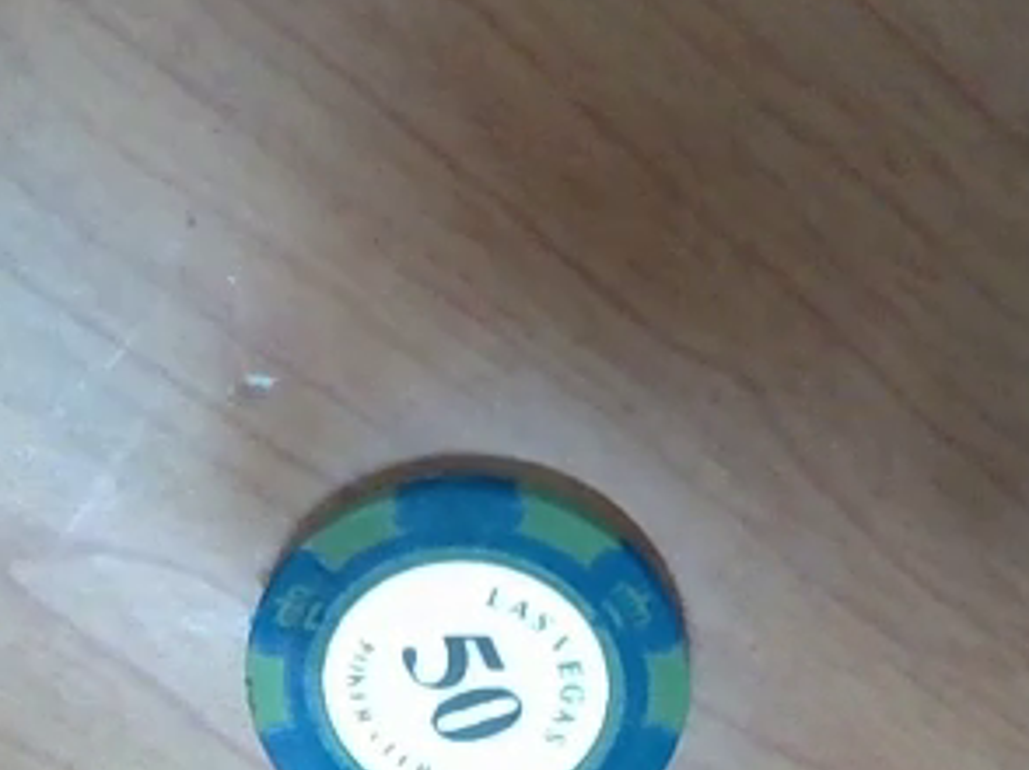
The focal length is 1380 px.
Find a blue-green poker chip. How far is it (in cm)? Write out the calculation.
Location: (467, 673)
Edges: (250, 670), (687, 670)
Size in pixels = 687 - 250 = 437 px
Physical size ≈ 3.9 cm
Depth = focal length * physical size / size in pixels = 1380 * 3.9 / 437 = 12.3 cm
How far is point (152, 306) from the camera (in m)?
0.116
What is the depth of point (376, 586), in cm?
12.0
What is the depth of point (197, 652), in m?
0.127
